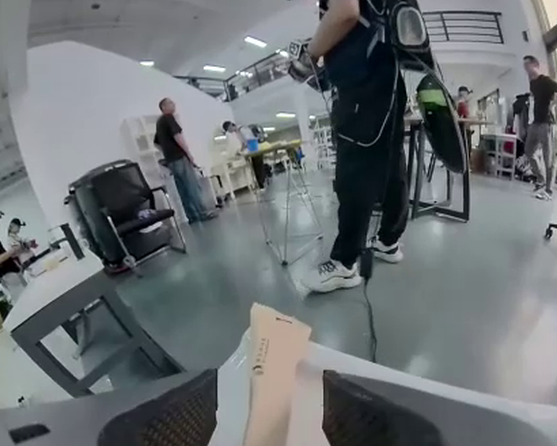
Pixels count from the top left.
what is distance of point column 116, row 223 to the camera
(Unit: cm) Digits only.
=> 155.9
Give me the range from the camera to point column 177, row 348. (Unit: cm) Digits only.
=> 72.3
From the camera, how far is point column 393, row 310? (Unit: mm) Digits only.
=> 699
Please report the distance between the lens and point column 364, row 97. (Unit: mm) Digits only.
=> 697
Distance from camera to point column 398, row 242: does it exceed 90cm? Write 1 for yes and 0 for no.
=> 1
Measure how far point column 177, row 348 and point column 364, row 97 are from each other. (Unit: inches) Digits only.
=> 49.5
